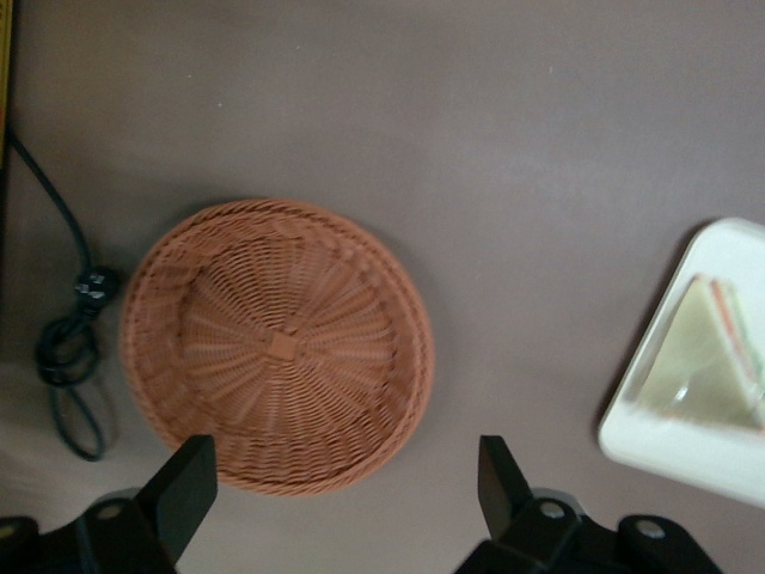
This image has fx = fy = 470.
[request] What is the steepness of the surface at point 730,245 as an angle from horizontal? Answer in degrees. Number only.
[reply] 1
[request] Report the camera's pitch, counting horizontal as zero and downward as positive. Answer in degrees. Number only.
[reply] 76
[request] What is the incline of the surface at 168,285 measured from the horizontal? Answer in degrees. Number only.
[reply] 59
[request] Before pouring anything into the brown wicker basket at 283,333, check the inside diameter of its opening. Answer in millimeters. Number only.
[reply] 273
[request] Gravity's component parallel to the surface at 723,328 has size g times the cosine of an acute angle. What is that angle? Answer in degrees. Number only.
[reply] 87
